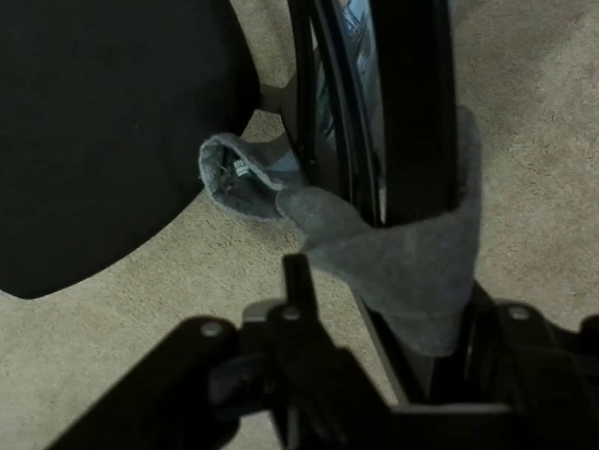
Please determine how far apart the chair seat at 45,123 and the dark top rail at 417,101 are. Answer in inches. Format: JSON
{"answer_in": 19.8}

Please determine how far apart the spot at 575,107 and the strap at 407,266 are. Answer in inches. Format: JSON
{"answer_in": 39.4}

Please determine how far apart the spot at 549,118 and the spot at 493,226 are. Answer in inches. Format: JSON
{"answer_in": 9.1}

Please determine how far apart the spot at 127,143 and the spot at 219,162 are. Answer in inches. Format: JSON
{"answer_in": 6.6}

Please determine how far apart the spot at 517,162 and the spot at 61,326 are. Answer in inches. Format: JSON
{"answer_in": 42.6}

